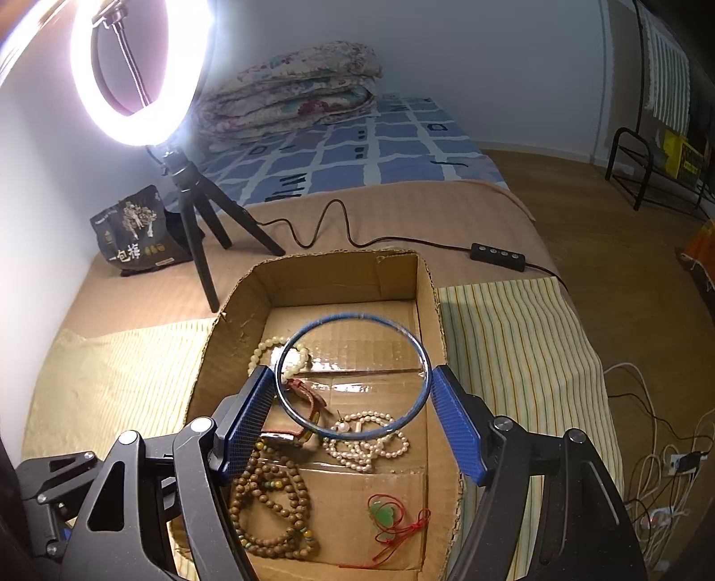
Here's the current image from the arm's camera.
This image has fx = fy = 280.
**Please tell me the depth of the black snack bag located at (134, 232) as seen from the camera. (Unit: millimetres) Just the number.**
356

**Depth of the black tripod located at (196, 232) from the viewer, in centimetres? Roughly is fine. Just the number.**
28

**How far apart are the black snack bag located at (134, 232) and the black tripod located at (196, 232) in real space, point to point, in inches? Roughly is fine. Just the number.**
8

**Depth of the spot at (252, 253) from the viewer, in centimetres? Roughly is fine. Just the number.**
38

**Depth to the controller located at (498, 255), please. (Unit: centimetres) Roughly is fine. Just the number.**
28

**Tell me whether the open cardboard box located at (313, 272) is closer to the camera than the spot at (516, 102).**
Yes

